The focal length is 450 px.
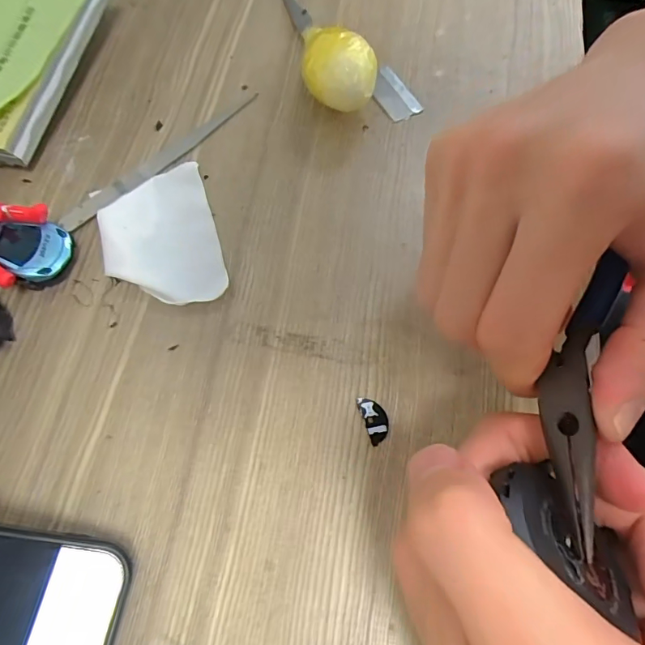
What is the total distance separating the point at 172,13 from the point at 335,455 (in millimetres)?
291

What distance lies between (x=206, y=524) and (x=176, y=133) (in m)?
0.202

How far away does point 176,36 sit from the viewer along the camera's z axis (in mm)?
277

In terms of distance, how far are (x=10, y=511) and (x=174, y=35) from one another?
10.74 inches

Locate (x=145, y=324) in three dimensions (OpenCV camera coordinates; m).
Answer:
(-0.081, 0.001, 0.205)

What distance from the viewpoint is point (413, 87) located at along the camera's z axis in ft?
0.840

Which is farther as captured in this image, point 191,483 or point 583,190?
point 191,483

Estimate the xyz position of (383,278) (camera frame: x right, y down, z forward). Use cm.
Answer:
(2.9, -2.1, 21.1)

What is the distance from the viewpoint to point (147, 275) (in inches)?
8.17

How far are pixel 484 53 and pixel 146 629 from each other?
331 millimetres

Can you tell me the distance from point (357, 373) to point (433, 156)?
0.300 feet

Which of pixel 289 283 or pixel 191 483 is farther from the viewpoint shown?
pixel 289 283

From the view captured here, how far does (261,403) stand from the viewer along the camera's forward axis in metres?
0.189

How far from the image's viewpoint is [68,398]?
0.195m

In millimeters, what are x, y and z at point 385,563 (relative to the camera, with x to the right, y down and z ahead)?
(23, 89, 165)

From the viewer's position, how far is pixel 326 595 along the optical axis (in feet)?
0.533

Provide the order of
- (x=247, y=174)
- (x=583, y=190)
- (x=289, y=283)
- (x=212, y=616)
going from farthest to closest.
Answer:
(x=247, y=174) > (x=289, y=283) > (x=212, y=616) > (x=583, y=190)

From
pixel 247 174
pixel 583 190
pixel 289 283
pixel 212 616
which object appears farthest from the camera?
pixel 247 174

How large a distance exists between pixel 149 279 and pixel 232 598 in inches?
5.38

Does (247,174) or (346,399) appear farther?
(247,174)

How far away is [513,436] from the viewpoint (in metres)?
0.135

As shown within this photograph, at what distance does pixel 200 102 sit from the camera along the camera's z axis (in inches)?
10.22

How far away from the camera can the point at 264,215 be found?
0.227 meters
